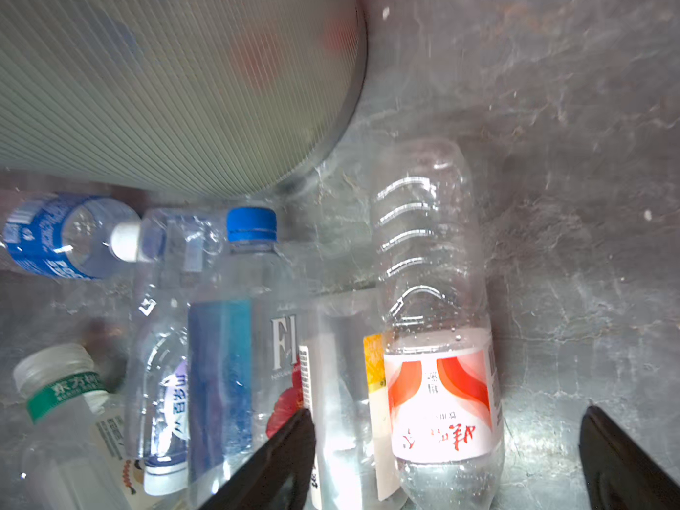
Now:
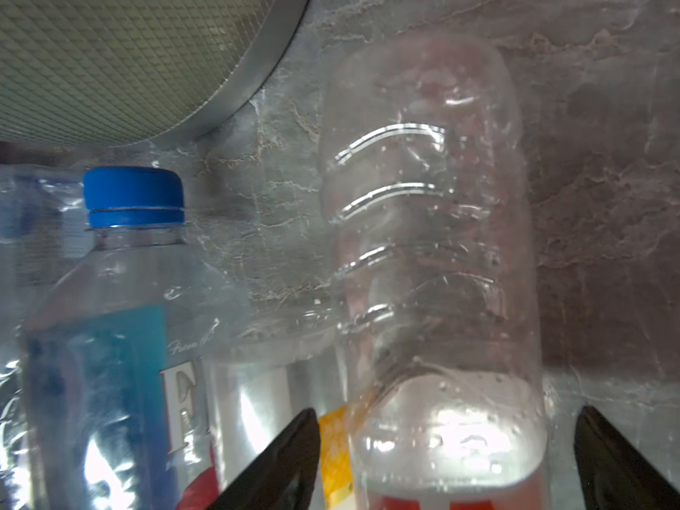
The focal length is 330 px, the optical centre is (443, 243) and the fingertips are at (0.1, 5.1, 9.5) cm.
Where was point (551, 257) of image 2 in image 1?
[498, 253]
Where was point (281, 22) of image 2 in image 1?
[339, 124]
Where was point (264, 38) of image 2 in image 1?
[330, 133]
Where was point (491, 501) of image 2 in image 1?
[457, 357]
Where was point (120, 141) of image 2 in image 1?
[234, 193]
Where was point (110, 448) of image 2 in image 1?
[242, 365]
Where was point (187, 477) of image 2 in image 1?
[284, 384]
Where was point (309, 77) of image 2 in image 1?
[352, 154]
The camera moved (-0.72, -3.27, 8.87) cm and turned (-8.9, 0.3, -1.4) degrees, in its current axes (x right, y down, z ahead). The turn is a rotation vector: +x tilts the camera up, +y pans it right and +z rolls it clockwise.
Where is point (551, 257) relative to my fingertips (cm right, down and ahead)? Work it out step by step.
In image 1: (498, 253)
Lens distortion: small
Corrected for the turn = (498, 253) rotated by (8.9, -0.3, 1.4) degrees = (497, 203)
Disparity in x = 497 - 551 = -54 px
Pixels from centre = 497 - 443 = 54 px
Depth = (focal length * move right - pixels from centre * move ahead) / disparity = (330 * (-0.72) - 54 * 8.87) / (-54) = (-237.6 - 478.98) / (-54) = -716.58 / (-54) = 13.3 cm
Right of the camera = (x - centre x) * depth / focal length = (551 - 443) * 13.3 / 330 = 4.4 cm
Down from the camera = (y - centre y) * depth / focal length = (257 - 243) * 13.3 / 330 = 0.6 cm
From the fingertips = (right, down, depth) - fingertips = (4.4, 0.6, 13.3) - (0.1, 5.1, 9.5) = (4.3, -4.5, 3.8) cm
If I closed now, would that point be between the fingertips? no
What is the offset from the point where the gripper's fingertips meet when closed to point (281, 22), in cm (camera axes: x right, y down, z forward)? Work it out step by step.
In image 1: (339, 124)
Lens distortion: small
Corrected for the turn = (339, 124) rotated by (8.9, -0.3, 1.4) degrees = (333, 59)
Disparity in x = 333 - 281 = 52 px
Pixels from centre = 333 - 443 = -110 px
Depth = (focal length * move right - pixels from centre * move ahead) / disparity = (330 * (-0.72) - (-110) * 8.87) / 52 = (-237.6 - (-975.7)) / 52 = 738.1 / 52 = 14.2 cm
Right of the camera ≈ -7.0 cm
Down from the camera ≈ -8.9 cm
From the fingertips = (right, down, depth) - fingertips = (-7.0, -8.9, 14.2) - (0.1, 5.1, 9.5) = (-7.1, -14.0, 4.7) cm
If I closed now, would that point be between the fingertips? no
